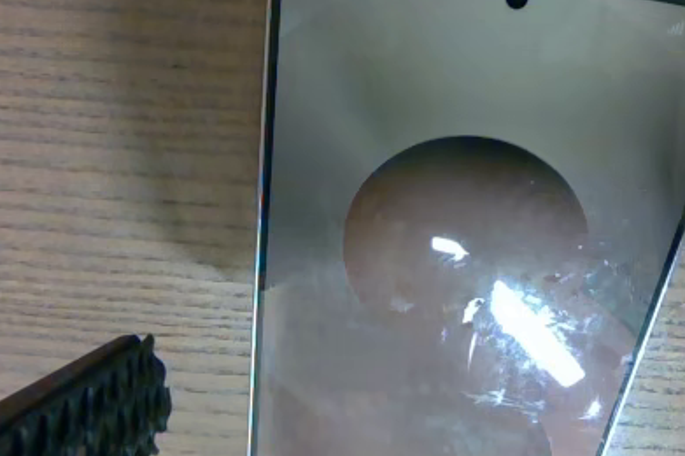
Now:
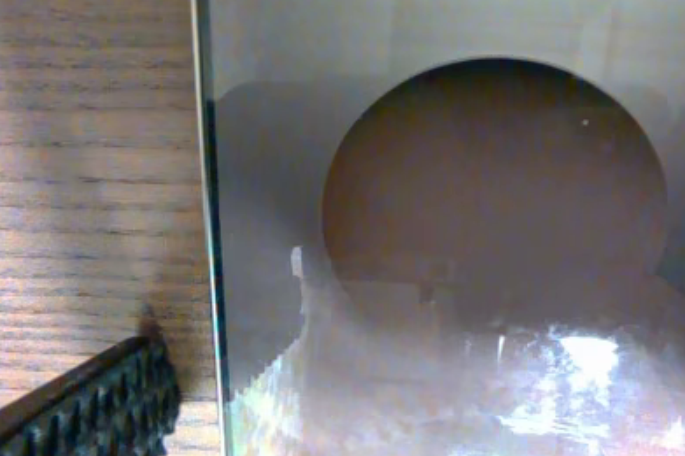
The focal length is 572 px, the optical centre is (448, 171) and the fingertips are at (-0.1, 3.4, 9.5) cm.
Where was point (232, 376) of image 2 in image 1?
[264, 349]
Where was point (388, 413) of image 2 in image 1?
[380, 387]
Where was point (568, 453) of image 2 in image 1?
[514, 422]
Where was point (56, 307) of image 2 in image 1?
[126, 296]
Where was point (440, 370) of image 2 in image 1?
[421, 355]
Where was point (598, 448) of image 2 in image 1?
[536, 418]
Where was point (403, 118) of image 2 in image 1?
[405, 172]
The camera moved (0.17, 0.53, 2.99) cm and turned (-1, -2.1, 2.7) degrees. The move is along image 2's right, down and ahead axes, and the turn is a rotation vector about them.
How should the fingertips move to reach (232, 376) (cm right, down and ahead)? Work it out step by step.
Match in image 1: (264, 349)
Lens distortion: small
Without the rotation = (264, 349) rotated by (1, 2.1, -2.7) degrees = (296, 344)
Parallax in x = 296 - 232 = 64 px
Pixels from centre = 296 - 448 = -152 px
Depth = (focal length * move right - pixels from centre * move ahead) / parallax = (572 * 0.17 - (-152) * 2.99) / 64 = (97.24 - (-454.48)) / 64 = 551.72 / 64 = 8.6 cm
Right of the camera = (x - centre x) * depth / focal length = (232 - 448) * 8.6 / 572 = -3.2 cm
Down from the camera = (y - centre y) * depth / focal length = (376 - 171) * 8.6 / 572 = 3.1 cm
Offset = (right, down, depth) - fingertips = (-3.2, 3.1, 8.6) - (-0.1, 3.4, 9.5) = (-3.1, -0.3, -0.9) cm
Between the fingers? maybe
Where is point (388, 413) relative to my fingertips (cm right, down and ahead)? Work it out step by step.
Match in image 1: (380, 387)
Lens distortion: small
Without the rotation = (380, 387) rotated by (1, 2.1, -2.7) degrees = (411, 377)
Parallax in y = 377 - 413 = -36 px
Pixels from centre = 377 - 171 = 206 px
Depth = (focal length * move down - pixels from centre * move ahead) / parallax = (572 * 0.53 - 206 * 2.99) / (-36) = (303.16 - 615.94) / (-36) = -312.78 / (-36) = 8.7 cm
Right of the camera = (x - centre x) * depth / focal length = (388 - 448) * 8.7 / 572 = -0.9 cm
Down from the camera = (y - centre y) * depth / focal length = (413 - 171) * 8.7 / 572 = 3.7 cm
Offset = (right, down, depth) - fingertips = (-0.9, 3.7, 8.7) - (-0.1, 3.4, 9.5) = (-0.8, 0.3, -0.8) cm
Between the fingers? yes
